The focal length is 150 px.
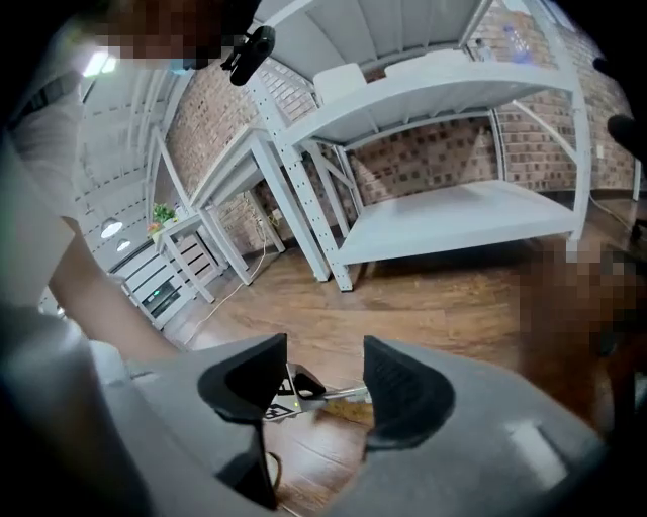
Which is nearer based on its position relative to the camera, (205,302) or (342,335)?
(342,335)

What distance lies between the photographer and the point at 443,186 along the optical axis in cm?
73.1

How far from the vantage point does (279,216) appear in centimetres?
132.6

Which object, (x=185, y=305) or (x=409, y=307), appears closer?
(x=409, y=307)

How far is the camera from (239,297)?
1017 mm

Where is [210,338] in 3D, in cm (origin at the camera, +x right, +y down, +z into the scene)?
(-66.3, 45.9, 70.3)

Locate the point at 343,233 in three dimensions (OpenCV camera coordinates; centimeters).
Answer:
(12.9, -19.0, 111.3)

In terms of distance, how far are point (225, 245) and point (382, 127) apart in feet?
4.11

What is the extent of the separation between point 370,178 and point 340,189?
0.22 meters

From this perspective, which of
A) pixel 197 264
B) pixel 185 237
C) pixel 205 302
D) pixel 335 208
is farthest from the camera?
pixel 197 264

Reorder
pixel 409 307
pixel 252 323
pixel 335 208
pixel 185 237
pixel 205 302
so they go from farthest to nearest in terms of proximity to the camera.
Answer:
1. pixel 185 237
2. pixel 205 302
3. pixel 335 208
4. pixel 252 323
5. pixel 409 307

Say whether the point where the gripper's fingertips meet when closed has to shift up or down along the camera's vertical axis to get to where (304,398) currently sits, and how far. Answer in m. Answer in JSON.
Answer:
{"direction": "down", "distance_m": 0.255}

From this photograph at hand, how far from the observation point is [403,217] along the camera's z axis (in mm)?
574

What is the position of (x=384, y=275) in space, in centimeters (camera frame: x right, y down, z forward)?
(24.9, 6.6, 62.0)

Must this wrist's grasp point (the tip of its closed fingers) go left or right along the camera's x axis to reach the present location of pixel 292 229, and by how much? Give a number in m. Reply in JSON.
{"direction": "left", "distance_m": 0.136}

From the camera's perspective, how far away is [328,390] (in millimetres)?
320

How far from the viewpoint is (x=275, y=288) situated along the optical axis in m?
0.91

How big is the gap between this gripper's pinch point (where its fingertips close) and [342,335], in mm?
403

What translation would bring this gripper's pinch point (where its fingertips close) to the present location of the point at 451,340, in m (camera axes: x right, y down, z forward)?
(0.323, 0.152, 0.187)

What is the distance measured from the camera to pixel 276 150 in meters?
0.61

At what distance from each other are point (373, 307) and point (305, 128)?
592mm

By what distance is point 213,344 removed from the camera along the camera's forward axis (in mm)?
648

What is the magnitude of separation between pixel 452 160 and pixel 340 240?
2.990ft

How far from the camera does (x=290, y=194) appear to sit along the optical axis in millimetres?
589

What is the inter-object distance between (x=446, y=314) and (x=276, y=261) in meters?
1.28

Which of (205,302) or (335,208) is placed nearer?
(335,208)

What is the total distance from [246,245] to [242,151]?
1466mm
